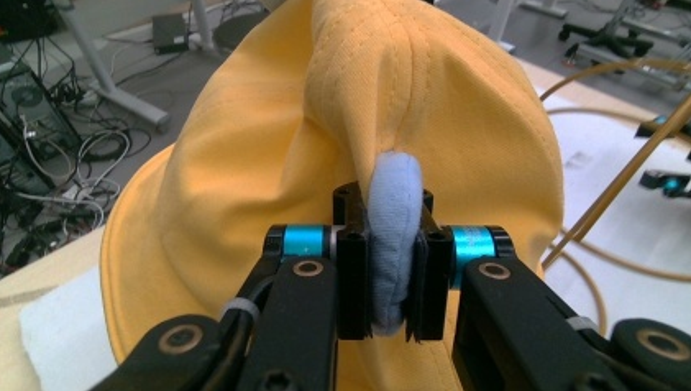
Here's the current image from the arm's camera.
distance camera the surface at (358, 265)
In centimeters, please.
~8.1 cm.

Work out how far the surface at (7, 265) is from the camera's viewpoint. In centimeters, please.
~109.3 cm.

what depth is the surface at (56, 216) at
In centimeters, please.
~120.6 cm.

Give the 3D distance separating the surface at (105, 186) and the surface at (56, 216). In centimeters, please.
~17.6 cm.

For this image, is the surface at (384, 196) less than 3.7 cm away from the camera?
No.

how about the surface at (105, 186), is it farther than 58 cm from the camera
Yes.

